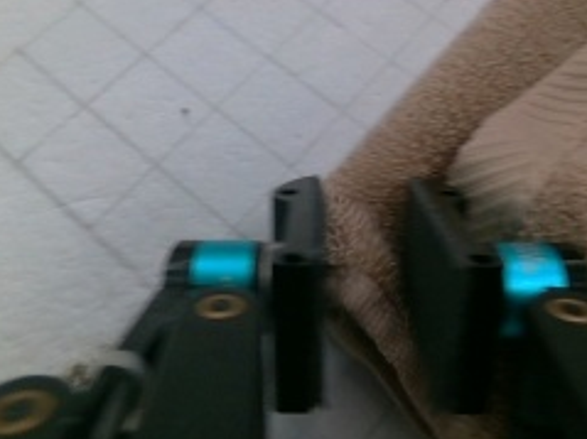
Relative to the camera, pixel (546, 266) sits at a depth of 3 in.
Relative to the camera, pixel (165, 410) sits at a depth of 2 in.
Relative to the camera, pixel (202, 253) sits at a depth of 3 in.
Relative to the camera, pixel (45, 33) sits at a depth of 5 in.
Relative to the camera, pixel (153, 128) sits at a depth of 5 in.
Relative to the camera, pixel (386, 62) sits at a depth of 5 in.
